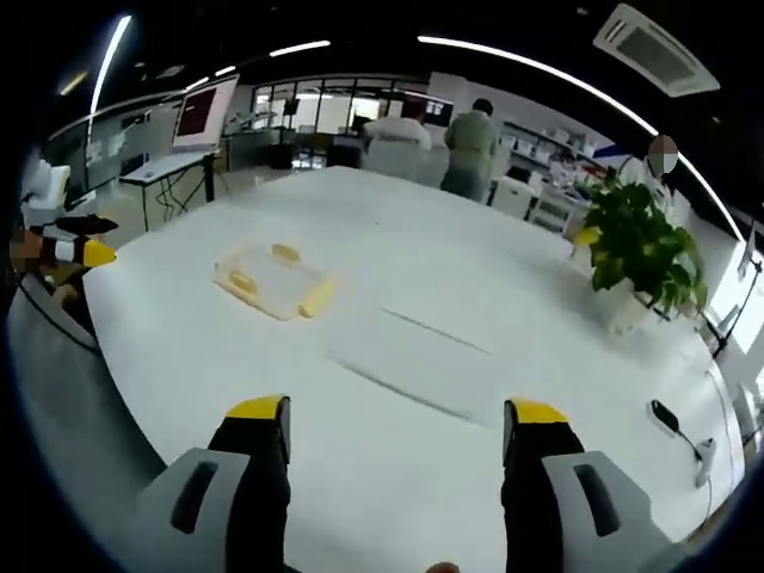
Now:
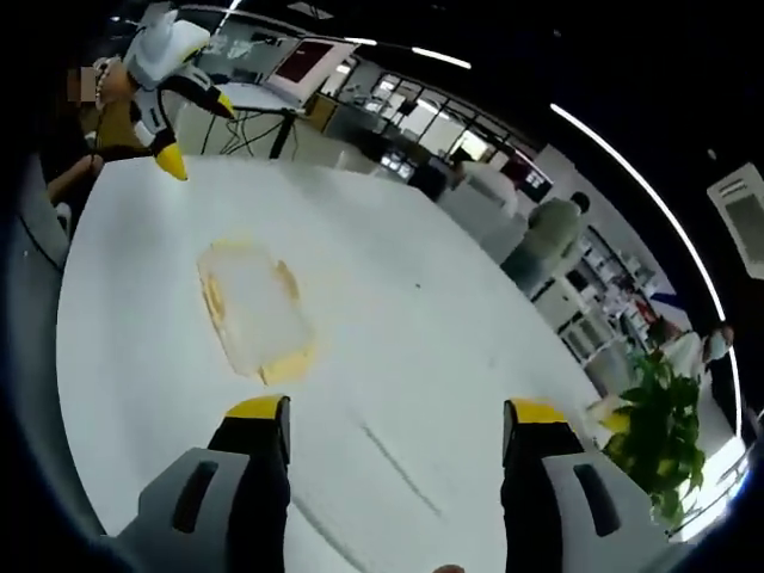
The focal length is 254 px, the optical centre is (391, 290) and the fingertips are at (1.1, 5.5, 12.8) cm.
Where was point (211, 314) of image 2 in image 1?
[244, 297]
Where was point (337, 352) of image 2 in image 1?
[346, 280]
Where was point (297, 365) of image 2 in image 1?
[325, 296]
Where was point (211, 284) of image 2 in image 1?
[236, 277]
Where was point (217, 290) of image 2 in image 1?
[243, 277]
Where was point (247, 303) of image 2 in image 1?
[265, 280]
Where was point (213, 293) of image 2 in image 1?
[239, 281]
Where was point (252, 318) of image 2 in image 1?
[274, 286]
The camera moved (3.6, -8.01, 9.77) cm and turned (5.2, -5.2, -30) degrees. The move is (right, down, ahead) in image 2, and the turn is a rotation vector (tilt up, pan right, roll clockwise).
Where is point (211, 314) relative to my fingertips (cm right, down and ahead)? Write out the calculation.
Same point in image 1: (244, 297)
Lens distortion: too large to triangulate
Depth: about 21.8 cm
Right of the camera: about -19.0 cm
Down from the camera: about 2.6 cm
From the fingertips = (right, down, depth) - fingertips = (-19.0, 2.6, 21.8) - (1.1, 5.5, 12.8) = (-20.1, -2.9, 9.0) cm
Between the fingers? no
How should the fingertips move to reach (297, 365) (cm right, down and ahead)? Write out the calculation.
Same point in image 1: (325, 296)
Lens distortion: too large to triangulate
Depth: about 24.6 cm
Right of the camera: about -10.0 cm
Down from the camera: about 8.0 cm
From the fingertips = (right, down, depth) - fingertips = (-10.0, 8.0, 24.6) - (1.1, 5.5, 12.8) = (-11.1, 2.5, 11.8) cm
Between the fingers? no
